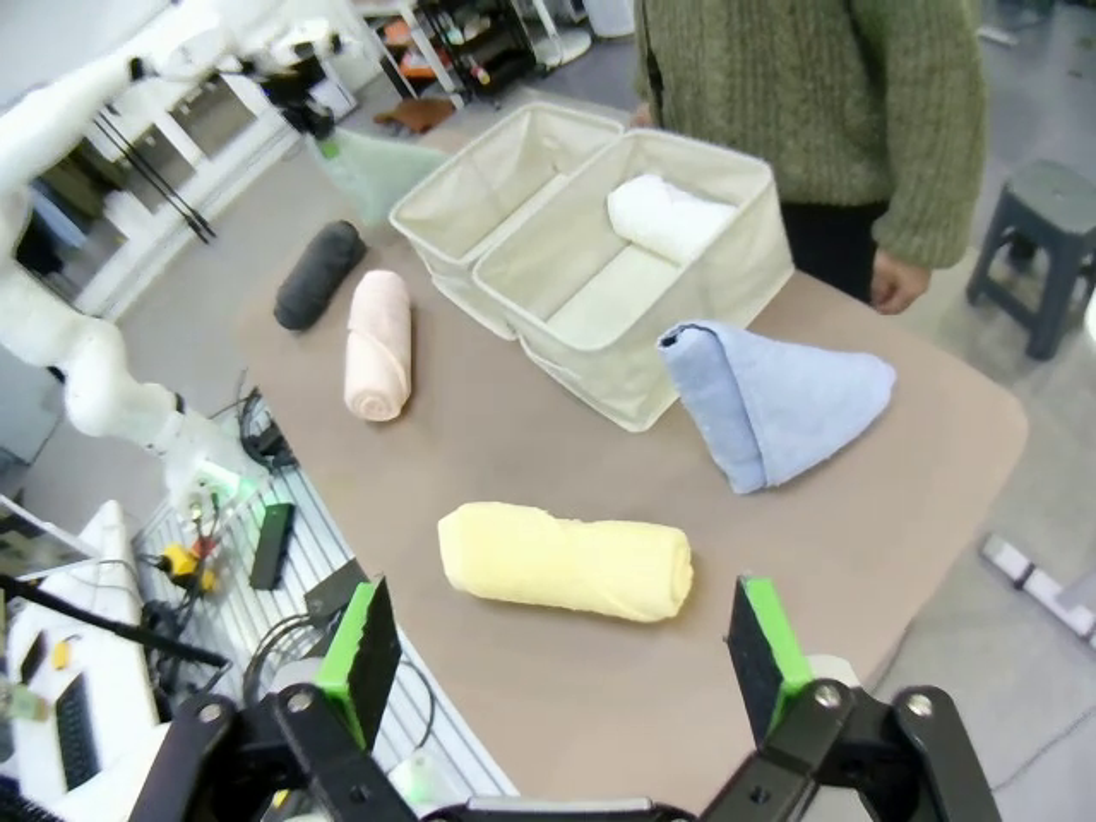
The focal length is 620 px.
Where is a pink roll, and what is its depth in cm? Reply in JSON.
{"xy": [379, 343], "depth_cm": 76.8}
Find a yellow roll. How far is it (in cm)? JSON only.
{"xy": [504, 552], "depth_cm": 54.3}
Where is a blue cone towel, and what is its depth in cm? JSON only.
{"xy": [774, 406], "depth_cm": 48.3}
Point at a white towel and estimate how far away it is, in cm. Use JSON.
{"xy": [656, 214], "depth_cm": 68.8}
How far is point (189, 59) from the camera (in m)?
0.581
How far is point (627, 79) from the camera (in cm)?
266.1
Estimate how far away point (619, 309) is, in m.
0.732
